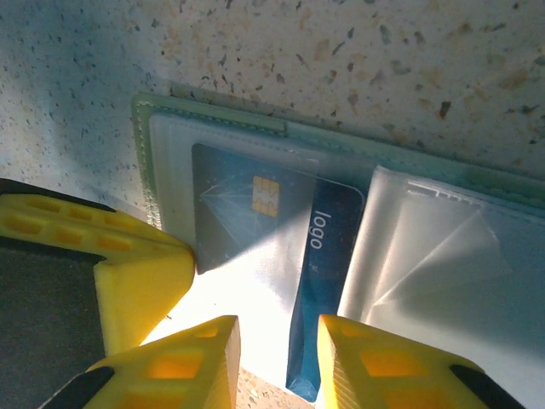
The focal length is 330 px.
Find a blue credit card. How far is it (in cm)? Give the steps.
Location: (328, 256)
Opposite edges: (298, 287), (340, 294)
Apparent size = √((340 - 298)² + (294 - 287)²) = 43 px
Physical size ≈ 1.3 cm
Depth = focal length × physical size / apparent size = 330 × 1.3 / 43 = 10.0 cm
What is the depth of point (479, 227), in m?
0.071
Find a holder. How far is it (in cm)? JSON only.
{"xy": [213, 120], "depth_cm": 10.3}
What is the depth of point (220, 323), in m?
0.083
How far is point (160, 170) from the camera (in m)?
0.119
